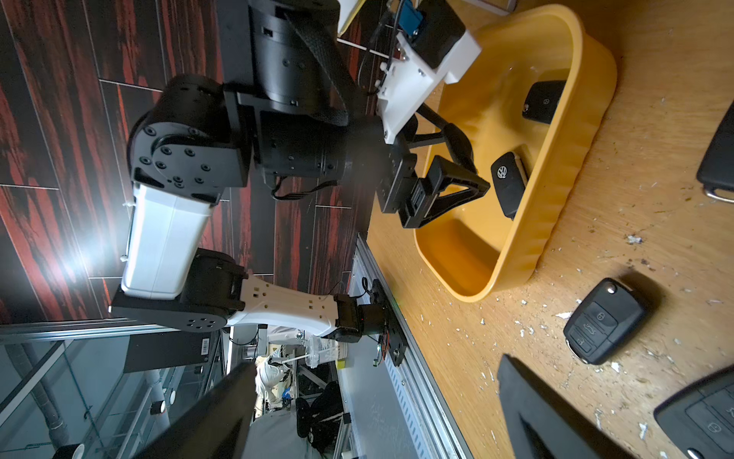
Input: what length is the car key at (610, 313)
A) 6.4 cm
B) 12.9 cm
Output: A)
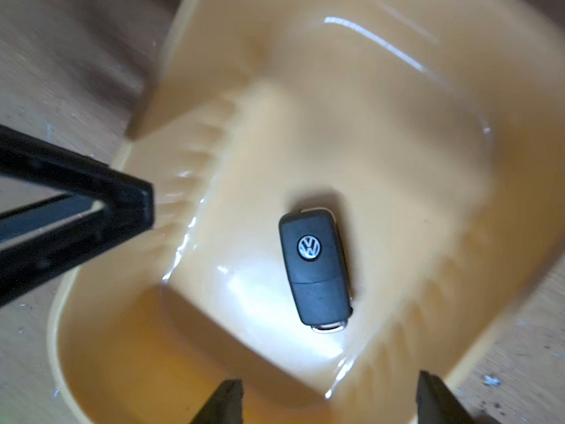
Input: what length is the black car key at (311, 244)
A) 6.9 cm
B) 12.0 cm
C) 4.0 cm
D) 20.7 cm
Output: A)
